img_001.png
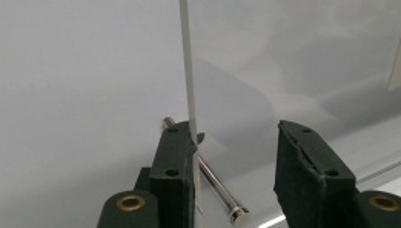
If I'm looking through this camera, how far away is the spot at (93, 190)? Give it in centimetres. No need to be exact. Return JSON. {"result_cm": 15}
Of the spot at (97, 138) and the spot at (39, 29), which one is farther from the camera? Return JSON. {"result": "spot at (39, 29)"}
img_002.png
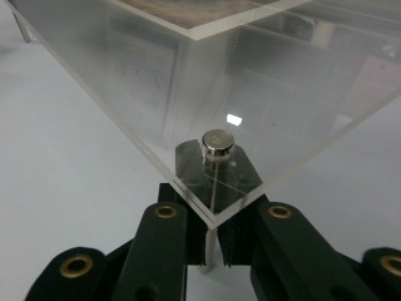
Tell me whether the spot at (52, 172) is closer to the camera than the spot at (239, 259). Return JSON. {"result": false}
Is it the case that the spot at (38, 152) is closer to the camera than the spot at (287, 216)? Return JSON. {"result": false}
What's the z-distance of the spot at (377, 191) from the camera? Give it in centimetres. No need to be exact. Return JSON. {"result_cm": 13}
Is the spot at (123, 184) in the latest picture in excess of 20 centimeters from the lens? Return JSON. {"result": false}
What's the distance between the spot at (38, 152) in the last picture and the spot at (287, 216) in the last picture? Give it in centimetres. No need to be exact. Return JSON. {"result_cm": 17}
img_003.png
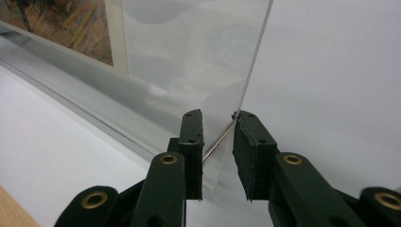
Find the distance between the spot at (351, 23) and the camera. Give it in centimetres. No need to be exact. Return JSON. {"result_cm": 24}
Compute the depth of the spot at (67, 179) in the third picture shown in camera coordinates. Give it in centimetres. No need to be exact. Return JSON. {"result_cm": 16}
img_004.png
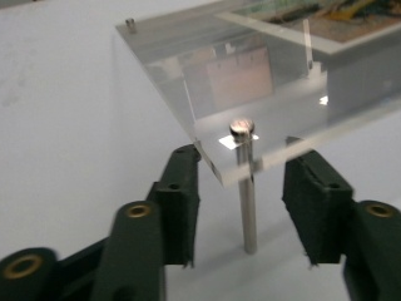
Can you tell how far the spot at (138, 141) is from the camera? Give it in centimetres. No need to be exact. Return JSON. {"result_cm": 18}
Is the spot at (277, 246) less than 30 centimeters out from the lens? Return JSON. {"result": true}
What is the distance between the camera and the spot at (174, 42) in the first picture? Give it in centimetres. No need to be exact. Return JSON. {"result_cm": 21}
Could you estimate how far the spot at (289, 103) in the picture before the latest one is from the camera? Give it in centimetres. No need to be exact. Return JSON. {"result_cm": 18}
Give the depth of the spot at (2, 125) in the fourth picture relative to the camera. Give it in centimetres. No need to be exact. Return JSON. {"result_cm": 20}
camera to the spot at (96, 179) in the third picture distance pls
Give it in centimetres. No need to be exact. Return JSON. {"result_cm": 16}
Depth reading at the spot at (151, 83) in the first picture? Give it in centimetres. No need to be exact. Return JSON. {"result_cm": 19}
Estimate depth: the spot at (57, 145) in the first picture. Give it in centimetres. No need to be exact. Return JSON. {"result_cm": 16}
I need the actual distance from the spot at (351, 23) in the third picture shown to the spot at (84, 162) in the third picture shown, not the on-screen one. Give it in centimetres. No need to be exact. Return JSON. {"result_cm": 32}
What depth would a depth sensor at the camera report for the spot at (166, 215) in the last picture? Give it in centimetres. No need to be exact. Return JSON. {"result_cm": 7}
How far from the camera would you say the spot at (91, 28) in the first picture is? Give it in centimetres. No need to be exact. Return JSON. {"result_cm": 21}
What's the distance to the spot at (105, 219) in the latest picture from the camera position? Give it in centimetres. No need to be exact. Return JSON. {"result_cm": 15}
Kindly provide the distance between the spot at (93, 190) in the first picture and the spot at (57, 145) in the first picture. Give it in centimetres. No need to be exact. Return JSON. {"result_cm": 3}
